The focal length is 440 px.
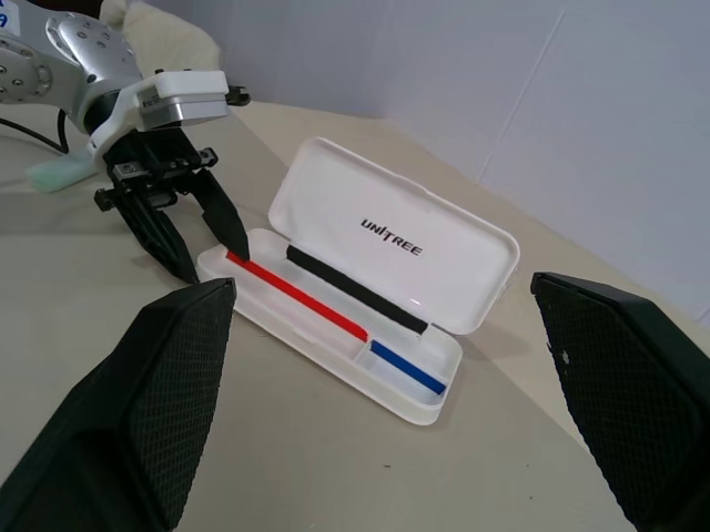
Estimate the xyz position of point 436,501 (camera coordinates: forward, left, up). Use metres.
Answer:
(0.237, -0.048, -0.129)

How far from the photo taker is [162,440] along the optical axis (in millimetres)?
65

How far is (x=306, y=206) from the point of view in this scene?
351 mm

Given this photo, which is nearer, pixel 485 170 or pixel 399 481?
pixel 399 481

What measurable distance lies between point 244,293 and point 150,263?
0.074 metres

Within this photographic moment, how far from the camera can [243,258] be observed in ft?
1.077

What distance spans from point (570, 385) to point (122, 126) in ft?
0.925

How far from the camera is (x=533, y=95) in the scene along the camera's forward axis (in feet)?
2.286

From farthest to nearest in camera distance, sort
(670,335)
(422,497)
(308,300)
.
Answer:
(308,300) > (422,497) > (670,335)

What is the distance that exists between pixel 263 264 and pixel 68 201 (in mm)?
161

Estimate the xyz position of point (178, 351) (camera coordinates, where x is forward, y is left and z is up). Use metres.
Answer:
(0.070, 0.028, -0.014)

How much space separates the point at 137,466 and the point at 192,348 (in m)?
0.021

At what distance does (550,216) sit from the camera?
713 millimetres

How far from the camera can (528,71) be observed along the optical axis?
0.693 m

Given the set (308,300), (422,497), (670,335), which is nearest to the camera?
(670,335)

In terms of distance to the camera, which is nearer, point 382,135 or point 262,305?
point 262,305

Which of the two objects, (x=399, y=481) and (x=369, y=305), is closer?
(x=399, y=481)

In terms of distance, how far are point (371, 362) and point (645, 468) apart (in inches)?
9.44

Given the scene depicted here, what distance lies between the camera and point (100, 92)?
0.929 feet

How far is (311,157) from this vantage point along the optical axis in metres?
0.351

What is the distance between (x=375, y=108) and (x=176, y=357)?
89.4 cm

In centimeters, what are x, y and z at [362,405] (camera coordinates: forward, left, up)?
(27.0, -0.8, -8.6)

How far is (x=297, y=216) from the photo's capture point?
0.353 m
